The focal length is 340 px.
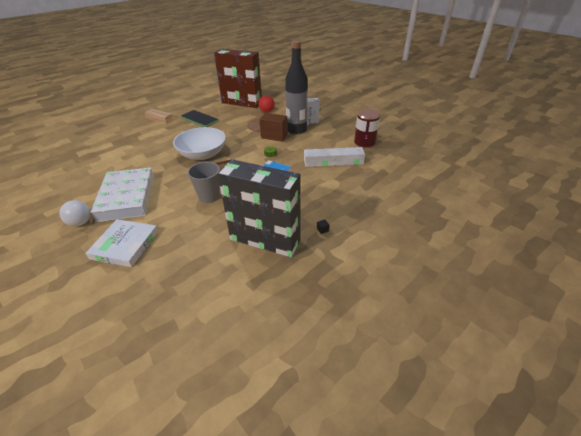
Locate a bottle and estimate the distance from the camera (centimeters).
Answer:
(296,92), 113.7 centimeters

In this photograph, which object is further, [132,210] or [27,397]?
[132,210]

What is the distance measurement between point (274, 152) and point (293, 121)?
169 mm

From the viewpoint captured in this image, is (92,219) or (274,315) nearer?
(274,315)

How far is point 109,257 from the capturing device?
0.77 metres

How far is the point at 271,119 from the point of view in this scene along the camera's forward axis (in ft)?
3.83

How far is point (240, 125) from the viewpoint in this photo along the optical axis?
1298mm

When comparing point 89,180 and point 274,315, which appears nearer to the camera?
point 274,315

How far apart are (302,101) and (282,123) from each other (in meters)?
0.10

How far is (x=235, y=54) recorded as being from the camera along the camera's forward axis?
1.30 meters

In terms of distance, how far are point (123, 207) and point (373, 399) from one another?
739mm

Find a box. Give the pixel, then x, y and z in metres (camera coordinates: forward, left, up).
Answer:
(239, 77), at (1.352, 0.205, 0.560)

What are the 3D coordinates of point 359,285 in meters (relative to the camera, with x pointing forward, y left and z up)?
(0.729, -0.147, -0.145)

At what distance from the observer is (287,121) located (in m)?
1.20

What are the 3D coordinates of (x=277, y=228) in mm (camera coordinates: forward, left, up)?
(746, 29, -23)

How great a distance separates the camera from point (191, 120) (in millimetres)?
1322

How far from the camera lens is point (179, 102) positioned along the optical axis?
1.48m

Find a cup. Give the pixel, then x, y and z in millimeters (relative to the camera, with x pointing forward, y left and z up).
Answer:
[205, 185], at (898, 225, 85)

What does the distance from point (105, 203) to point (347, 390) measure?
0.75 metres

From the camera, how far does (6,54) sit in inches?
81.11

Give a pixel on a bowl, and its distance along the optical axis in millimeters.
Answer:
(200,143), 1180 millimeters
